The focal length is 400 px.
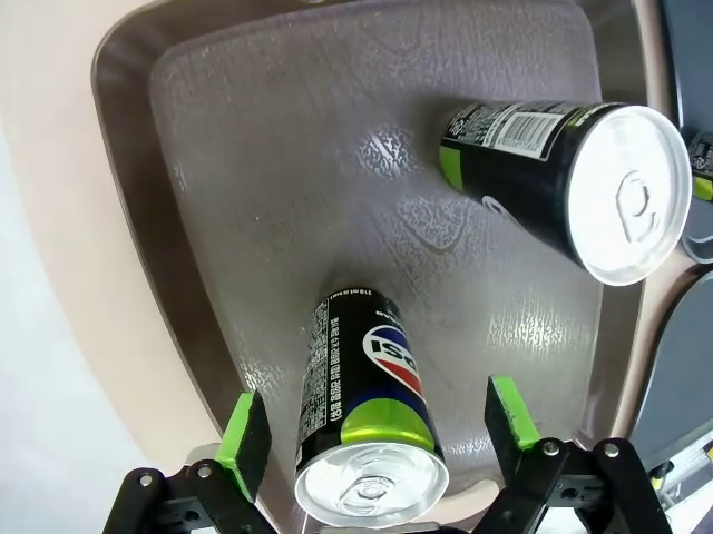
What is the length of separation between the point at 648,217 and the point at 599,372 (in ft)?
0.734

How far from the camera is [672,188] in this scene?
0.303 feet

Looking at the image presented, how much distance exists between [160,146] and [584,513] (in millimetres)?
226

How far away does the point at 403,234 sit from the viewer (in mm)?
213

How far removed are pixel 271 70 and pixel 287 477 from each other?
27.6 cm

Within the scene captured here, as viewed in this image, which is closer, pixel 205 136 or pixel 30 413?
pixel 205 136

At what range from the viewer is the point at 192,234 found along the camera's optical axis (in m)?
0.202

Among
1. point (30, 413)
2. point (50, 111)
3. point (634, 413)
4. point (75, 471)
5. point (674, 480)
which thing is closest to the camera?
point (50, 111)

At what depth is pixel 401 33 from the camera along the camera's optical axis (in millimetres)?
172

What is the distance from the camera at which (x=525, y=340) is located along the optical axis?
9.82 inches

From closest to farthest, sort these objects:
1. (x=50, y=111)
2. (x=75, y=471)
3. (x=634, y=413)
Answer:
(x=50, y=111) → (x=75, y=471) → (x=634, y=413)

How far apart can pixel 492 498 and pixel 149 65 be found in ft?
1.301

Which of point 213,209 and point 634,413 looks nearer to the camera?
point 213,209

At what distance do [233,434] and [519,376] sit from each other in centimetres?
21.5

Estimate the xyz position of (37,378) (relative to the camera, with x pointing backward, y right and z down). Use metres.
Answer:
(-0.232, -0.243, 0.081)

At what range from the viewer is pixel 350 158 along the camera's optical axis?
195 mm

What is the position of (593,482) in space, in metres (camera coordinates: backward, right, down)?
(-0.078, 0.059, 0.052)

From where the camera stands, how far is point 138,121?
6.67 inches

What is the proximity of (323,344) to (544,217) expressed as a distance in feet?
0.355

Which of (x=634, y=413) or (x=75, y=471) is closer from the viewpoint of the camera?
(x=75, y=471)

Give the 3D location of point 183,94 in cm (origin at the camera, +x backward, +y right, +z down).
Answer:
(-17.3, -8.5, -8.8)

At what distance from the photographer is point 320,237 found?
20.9 cm

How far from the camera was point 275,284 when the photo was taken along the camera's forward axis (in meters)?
0.217
